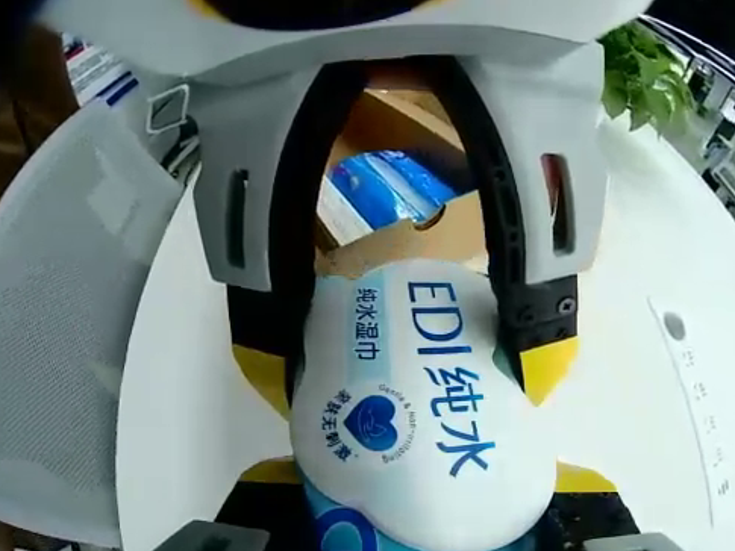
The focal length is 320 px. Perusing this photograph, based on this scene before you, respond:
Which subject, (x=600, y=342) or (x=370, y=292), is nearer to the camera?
(x=370, y=292)

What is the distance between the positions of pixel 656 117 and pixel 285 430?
0.67 metres

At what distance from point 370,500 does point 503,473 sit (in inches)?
1.37

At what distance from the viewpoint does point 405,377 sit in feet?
0.29

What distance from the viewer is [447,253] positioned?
0.26 m

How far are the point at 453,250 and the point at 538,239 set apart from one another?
195 millimetres

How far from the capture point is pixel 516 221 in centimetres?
6.9

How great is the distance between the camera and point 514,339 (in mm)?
85

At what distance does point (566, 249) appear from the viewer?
7.0 centimetres

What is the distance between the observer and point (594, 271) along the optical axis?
28.7cm

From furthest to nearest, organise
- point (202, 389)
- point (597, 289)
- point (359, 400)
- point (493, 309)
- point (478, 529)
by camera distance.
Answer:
point (597, 289)
point (202, 389)
point (493, 309)
point (359, 400)
point (478, 529)

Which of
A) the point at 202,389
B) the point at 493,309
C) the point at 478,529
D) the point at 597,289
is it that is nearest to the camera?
the point at 478,529

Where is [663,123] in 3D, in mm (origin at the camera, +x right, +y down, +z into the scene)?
(464, -283, 317)

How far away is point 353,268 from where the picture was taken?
20.4 centimetres

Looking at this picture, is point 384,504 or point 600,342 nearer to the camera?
point 384,504

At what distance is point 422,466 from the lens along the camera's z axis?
6.8 centimetres

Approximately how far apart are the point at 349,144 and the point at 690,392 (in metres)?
0.52

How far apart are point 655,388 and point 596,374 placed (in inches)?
3.15

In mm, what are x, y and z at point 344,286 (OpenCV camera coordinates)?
(-8, 4, 117)

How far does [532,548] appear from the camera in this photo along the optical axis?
5.4cm

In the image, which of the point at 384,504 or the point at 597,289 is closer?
the point at 384,504

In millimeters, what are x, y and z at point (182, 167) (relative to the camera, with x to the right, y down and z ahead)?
(-1289, -761, 1850)

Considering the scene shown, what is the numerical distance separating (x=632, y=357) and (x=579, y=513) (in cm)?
26.5
